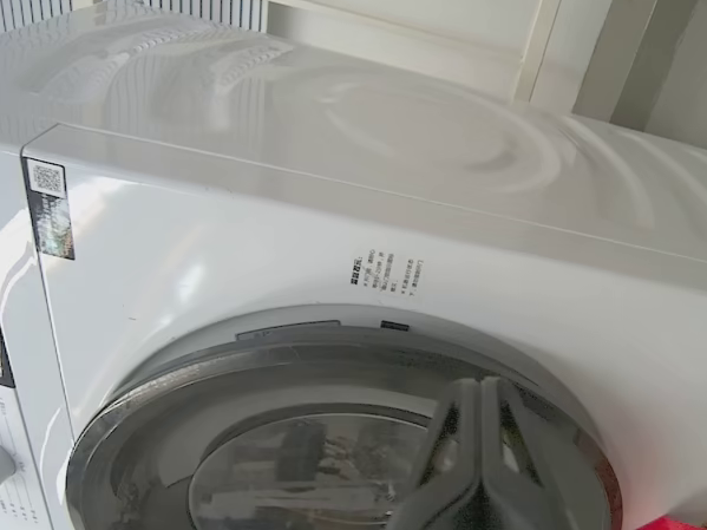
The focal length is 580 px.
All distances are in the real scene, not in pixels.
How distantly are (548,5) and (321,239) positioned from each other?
2.885 feet

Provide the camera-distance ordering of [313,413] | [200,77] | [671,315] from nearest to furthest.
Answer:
1. [671,315]
2. [313,413]
3. [200,77]

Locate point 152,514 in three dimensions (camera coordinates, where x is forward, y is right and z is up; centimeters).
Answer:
(51.4, -16.8, -21.2)

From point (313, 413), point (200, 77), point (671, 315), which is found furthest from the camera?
point (200, 77)

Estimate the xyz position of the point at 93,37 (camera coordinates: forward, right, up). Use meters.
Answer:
(0.605, -0.240, 0.213)

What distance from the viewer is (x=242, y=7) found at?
3.856ft

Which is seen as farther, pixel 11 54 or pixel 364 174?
pixel 11 54

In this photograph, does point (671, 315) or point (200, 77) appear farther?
point (200, 77)

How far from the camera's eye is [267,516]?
0.560m

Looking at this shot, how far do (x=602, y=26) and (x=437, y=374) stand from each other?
0.988 meters

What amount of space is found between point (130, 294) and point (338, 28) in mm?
889

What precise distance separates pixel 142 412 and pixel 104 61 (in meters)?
0.311

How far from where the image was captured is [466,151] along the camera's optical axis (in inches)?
20.52

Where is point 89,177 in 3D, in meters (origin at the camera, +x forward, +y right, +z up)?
(0.397, -0.161, 0.053)

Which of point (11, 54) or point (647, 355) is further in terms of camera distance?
point (11, 54)

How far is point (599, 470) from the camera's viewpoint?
42.0 cm

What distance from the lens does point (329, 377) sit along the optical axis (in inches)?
15.79

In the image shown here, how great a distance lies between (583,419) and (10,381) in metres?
0.451

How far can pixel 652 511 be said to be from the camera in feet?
1.600

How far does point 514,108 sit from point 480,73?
0.537 metres

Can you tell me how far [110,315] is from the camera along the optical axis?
45.0 centimetres

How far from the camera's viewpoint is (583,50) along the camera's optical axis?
1.114 meters

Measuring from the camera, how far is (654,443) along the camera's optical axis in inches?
17.56
